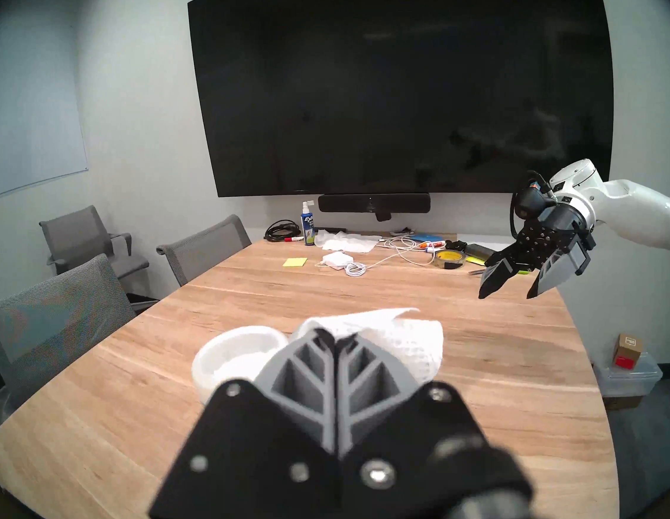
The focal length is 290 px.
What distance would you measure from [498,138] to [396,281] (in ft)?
2.029

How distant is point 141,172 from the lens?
1.781 meters

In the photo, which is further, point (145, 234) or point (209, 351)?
point (145, 234)

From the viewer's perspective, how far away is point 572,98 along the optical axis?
784mm

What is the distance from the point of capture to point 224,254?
122.6 cm

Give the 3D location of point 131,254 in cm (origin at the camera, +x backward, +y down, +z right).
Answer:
(-212.5, -4.1, -160.7)

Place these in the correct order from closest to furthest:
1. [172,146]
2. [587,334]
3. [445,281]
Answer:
[445,281] → [587,334] → [172,146]

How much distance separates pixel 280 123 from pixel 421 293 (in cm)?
91.6

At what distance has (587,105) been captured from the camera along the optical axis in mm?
771

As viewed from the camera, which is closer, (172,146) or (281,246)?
(281,246)

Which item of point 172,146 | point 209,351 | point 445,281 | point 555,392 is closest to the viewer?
point 209,351

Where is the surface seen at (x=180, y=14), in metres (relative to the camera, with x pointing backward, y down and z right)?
(-1.254, -1.301, -0.825)

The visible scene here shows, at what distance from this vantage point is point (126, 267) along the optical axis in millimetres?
1917

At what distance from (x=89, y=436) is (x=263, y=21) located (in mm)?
1439

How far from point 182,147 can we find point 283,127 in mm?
777

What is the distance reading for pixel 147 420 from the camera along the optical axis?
457 mm

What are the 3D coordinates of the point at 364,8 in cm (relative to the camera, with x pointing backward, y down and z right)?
(-90.6, -90.4, 10.5)

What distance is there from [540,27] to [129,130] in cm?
224.2

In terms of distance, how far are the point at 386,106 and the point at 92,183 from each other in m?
2.400

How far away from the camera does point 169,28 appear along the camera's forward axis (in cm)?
130.6

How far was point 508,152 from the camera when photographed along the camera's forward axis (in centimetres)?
93.3

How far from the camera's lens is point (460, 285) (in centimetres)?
80.9

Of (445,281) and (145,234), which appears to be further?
(145,234)
